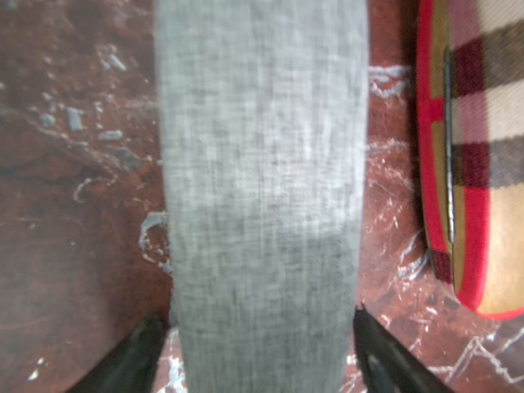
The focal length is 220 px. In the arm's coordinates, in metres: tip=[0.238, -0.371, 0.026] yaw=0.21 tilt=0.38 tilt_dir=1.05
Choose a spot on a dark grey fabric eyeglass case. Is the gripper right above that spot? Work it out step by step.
Dark grey fabric eyeglass case: pixel (259, 170)
Spot straight below the gripper: (251, 301)
Offset right in the image ≈ -0.003 m
Offset up in the image ≈ 0.062 m
Image right, in the arm's axes = (cos(yaw), sin(yaw)) = (cos(0.21), sin(0.21)) = (0.978, 0.208)
Image up, in the arm's axes = (-sin(yaw), cos(yaw)) = (-0.208, 0.978)
Move = offset right * image right + offset up * image up = -0.003 * (0.978, 0.208) + 0.062 * (-0.208, 0.978) = (-0.016, 0.060) m
Target = tip + move = (0.238, -0.371) + (-0.016, 0.060) = (0.222, -0.311) m
Distance to move = sqrt((-0.016)^2 + 0.060^2) = 0.062 m
Lined up (within 0.02 m)? 0.062 >= 0.02, so no
